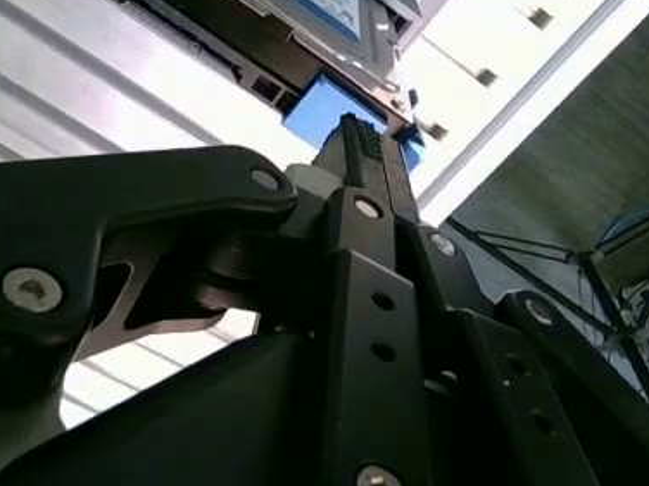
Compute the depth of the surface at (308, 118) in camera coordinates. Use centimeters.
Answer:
Roughly 20.3cm.
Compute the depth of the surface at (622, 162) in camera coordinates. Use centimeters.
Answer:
Roughly 131.2cm.
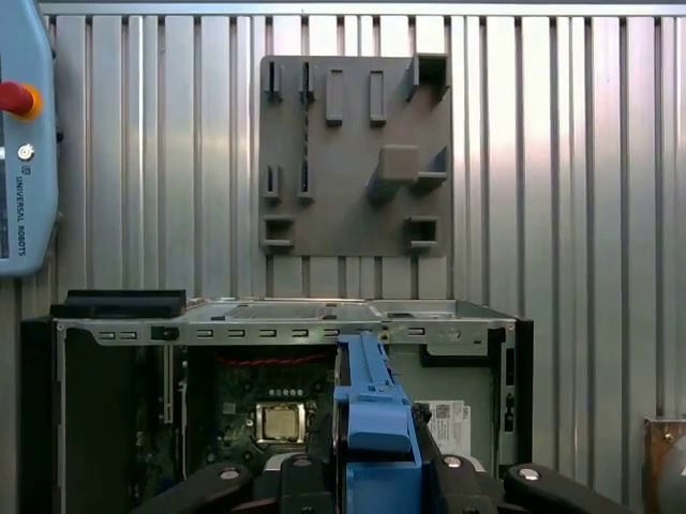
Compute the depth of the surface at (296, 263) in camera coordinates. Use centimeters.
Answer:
Roughly 46.3cm.
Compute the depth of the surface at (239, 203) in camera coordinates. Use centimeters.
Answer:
Roughly 46.3cm.
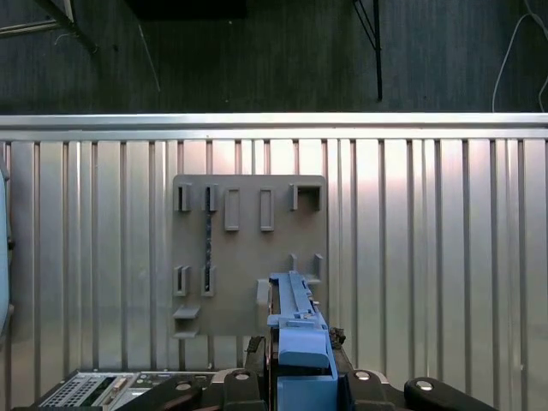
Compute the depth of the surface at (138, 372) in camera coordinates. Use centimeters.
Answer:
Roughly 44.8cm.
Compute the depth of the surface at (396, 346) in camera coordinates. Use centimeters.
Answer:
Roughly 46.8cm.
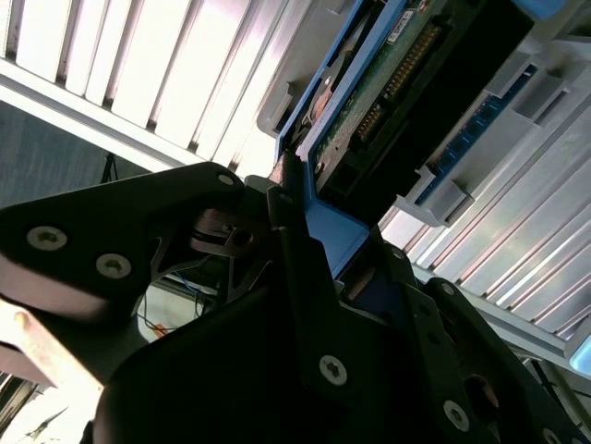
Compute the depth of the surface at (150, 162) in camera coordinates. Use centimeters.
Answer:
Roughly 34.0cm.
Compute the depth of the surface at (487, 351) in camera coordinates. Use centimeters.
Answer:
Roughly 9.9cm.
